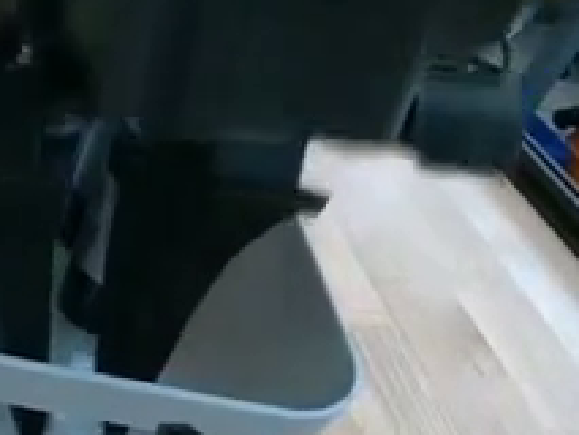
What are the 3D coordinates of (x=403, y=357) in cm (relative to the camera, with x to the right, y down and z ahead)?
(4.4, 5.8, 37.7)

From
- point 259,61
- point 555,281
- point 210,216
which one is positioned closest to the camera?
point 259,61

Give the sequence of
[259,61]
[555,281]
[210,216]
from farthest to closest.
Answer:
[555,281] > [210,216] > [259,61]

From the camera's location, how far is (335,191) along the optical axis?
47.6 cm

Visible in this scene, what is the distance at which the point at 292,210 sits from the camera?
0.20m

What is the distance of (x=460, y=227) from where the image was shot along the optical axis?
0.51 metres

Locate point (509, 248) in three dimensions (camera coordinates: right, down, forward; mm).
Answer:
(112, 18, 508)

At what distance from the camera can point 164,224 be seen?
0.20m

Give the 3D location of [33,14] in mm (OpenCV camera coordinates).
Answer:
(-49, -39, 168)

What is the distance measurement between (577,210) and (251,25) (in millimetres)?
448

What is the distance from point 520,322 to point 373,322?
9.0 cm

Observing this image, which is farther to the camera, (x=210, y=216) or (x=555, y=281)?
(x=555, y=281)

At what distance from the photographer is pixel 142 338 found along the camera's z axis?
0.20m

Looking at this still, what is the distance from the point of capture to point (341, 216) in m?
0.46

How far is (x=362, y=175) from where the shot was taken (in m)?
0.51

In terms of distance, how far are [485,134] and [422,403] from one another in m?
0.17

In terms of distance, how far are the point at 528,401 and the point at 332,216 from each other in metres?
0.12

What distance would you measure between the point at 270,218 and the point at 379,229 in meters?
0.26

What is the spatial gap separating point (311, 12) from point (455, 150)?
0.09 m

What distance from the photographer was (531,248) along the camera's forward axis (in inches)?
20.47

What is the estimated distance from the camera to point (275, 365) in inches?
9.58
